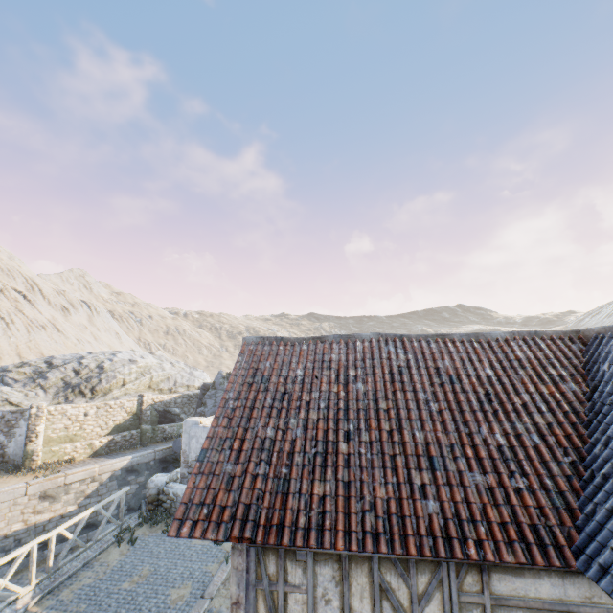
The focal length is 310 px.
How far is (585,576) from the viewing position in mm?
3797

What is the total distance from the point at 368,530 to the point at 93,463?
1868 cm

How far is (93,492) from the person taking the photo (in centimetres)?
1584

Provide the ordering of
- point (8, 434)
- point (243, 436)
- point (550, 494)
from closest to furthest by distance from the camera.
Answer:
point (550, 494), point (243, 436), point (8, 434)

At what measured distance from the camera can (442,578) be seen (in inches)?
157

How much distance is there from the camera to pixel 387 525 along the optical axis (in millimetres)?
4270

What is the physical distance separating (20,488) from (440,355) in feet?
60.4

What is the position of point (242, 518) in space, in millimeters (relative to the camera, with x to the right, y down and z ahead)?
(-942, 3136, 4531)

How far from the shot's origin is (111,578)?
7.88 meters

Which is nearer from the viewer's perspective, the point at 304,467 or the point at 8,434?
the point at 304,467

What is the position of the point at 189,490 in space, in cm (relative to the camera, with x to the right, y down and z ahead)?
(-188, 296, 492)

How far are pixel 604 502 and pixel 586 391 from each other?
2.29m

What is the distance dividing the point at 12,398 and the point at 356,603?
86.4 ft

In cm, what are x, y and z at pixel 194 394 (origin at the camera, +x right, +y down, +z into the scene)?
(-920, 722, 2527)

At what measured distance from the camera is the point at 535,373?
20.0 feet

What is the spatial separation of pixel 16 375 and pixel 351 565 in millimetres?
31642

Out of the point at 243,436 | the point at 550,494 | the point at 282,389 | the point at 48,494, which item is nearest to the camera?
the point at 550,494

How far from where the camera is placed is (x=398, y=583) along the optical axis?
4.07m

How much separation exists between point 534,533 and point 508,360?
328 cm

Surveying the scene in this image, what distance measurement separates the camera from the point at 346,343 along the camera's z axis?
744 centimetres

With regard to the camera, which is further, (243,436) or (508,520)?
(243,436)

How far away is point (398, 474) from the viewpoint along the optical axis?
4.76 metres

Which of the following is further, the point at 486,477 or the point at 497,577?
the point at 486,477
